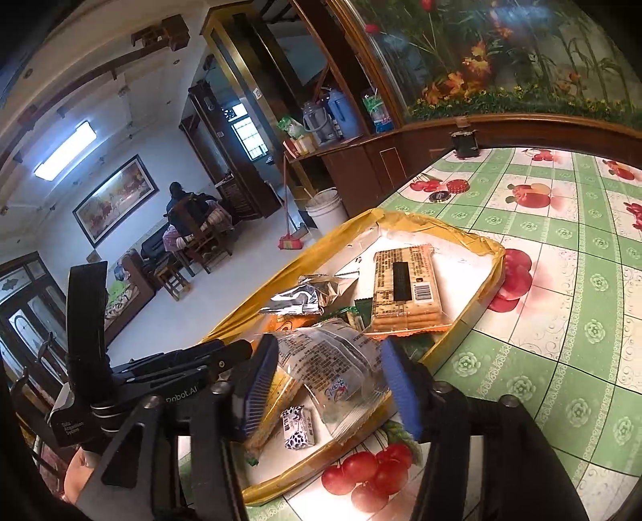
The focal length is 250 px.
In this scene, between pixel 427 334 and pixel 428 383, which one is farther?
pixel 427 334

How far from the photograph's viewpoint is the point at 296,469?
115 millimetres

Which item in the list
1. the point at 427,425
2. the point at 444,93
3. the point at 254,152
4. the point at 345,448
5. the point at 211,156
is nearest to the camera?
the point at 427,425

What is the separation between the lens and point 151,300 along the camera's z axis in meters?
3.518

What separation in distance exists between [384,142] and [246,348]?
55.63 inches

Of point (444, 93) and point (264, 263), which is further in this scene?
point (264, 263)

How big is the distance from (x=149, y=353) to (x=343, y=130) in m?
2.809

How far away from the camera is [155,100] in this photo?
251.6 centimetres

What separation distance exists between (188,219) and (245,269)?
108.5 centimetres

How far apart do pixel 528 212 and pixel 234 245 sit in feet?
11.534

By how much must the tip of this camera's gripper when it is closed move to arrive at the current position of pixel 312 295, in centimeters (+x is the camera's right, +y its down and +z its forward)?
(-1.5, -2.0, 9.1)

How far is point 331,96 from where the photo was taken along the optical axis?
1.310 meters

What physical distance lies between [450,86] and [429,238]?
46.02 inches

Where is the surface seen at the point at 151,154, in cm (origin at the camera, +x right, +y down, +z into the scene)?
(-349.3, -241.6, 353.2)

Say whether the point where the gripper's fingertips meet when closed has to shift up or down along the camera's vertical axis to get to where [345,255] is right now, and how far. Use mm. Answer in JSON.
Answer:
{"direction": "up", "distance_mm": 62}

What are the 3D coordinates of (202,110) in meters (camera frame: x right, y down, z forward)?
(-1.853, -2.443, 2.693)

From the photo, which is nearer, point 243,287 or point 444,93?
point 444,93

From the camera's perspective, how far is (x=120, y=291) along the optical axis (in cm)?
338.2

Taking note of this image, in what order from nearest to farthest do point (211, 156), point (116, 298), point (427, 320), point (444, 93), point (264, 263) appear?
point (427, 320)
point (444, 93)
point (264, 263)
point (116, 298)
point (211, 156)

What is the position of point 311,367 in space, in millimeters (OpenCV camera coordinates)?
(-9, 52, 134)

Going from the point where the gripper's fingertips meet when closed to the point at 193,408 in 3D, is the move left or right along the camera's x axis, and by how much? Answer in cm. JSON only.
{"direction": "left", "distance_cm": 4.4}

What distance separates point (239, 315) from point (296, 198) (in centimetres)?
228.5

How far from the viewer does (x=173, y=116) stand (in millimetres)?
3468

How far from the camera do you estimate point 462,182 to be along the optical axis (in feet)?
1.126

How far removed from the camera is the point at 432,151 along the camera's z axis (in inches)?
45.14

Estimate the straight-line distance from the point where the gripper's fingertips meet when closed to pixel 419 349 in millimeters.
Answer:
76

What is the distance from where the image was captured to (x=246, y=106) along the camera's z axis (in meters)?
1.841
